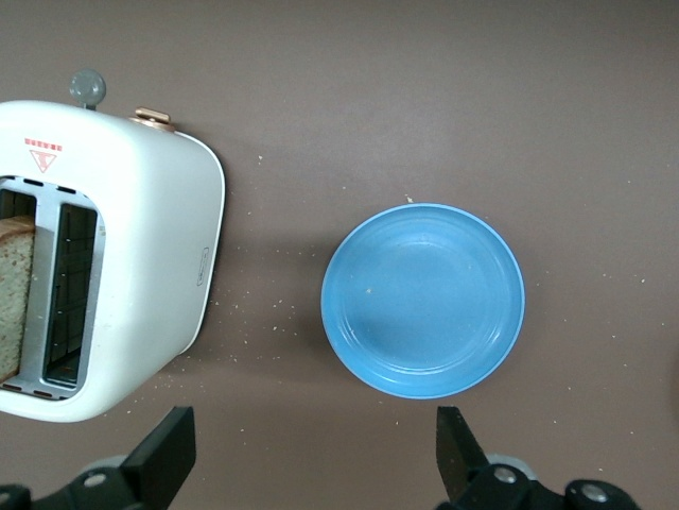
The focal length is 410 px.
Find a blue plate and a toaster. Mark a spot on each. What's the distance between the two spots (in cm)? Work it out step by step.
Blue plate: at (422, 294), depth: about 42.2 cm
Toaster: at (121, 193), depth: about 26.4 cm
Offset in the image plane: about 23.8 cm
Depth offset = 42.2 - 26.4 = 15.8 cm
Distance = sqrt(offset in the image plane^2 + depth offset^2) = sqrt(23.8^2 + 15.8^2) = 28.6 cm
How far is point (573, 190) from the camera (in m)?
0.405
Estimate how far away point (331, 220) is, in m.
0.420
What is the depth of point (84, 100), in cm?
27.9
